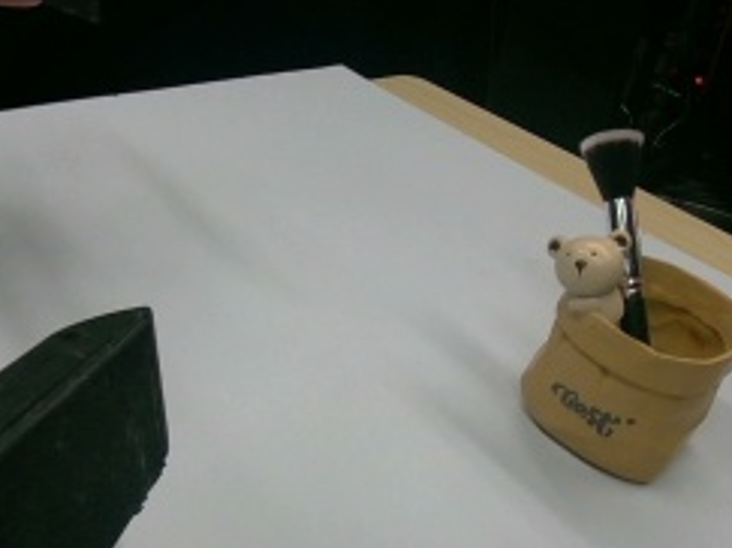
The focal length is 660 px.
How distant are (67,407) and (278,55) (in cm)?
113.5

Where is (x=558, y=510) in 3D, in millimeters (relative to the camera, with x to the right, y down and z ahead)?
(83, 102, 273)

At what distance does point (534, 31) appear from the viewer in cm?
161.5

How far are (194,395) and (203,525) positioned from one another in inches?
2.84

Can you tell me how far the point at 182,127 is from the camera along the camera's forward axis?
563mm

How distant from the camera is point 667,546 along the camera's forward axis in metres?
0.259

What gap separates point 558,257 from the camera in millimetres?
266

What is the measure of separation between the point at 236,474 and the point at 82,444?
22.4cm

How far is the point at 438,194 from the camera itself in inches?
19.67

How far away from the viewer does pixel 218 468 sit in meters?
0.285

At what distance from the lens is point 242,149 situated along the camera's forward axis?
0.537 metres

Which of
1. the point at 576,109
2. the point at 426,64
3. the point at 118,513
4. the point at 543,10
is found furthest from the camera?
the point at 576,109

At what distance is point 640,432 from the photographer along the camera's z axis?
0.265 metres

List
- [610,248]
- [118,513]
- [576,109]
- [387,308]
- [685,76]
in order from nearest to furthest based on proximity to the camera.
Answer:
[118,513]
[610,248]
[387,308]
[576,109]
[685,76]

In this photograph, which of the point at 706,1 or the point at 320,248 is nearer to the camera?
the point at 320,248

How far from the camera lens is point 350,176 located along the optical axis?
0.515 meters

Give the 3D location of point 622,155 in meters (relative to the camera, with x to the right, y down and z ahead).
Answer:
(0.115, -0.054, 0.286)

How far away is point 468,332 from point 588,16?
1466 millimetres

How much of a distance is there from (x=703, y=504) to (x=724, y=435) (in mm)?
50

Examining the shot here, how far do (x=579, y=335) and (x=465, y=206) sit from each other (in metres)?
0.232

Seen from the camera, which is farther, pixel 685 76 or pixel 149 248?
pixel 685 76

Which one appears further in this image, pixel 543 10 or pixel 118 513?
pixel 543 10

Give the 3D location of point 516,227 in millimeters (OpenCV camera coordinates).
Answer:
(109, -34, 465)
